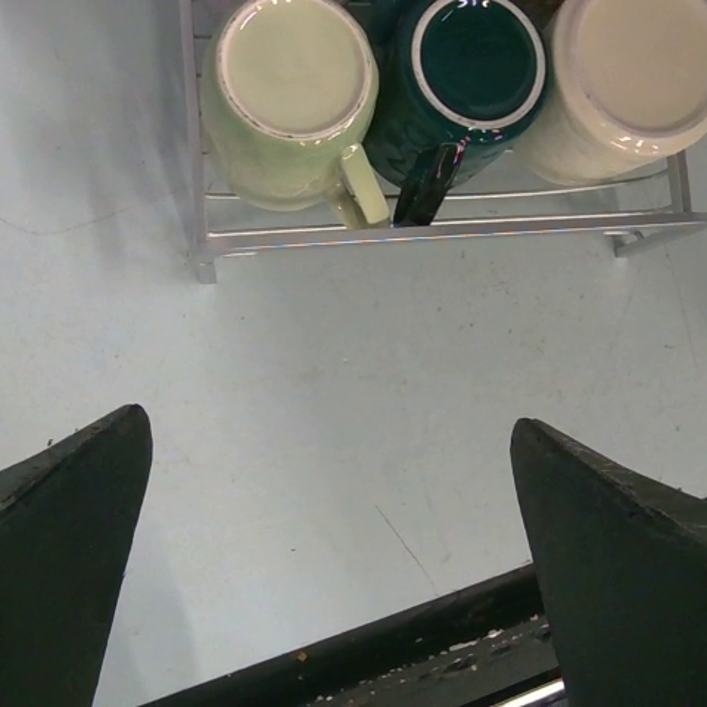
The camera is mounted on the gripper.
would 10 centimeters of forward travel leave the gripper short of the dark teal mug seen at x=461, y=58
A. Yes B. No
A
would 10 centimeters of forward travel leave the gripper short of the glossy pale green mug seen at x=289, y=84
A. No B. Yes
B
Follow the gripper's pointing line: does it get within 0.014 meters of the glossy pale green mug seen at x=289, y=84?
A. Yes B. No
B
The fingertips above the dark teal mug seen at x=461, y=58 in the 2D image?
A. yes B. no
B
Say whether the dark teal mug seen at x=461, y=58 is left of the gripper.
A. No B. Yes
A
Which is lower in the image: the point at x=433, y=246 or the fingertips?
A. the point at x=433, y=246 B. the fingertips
B
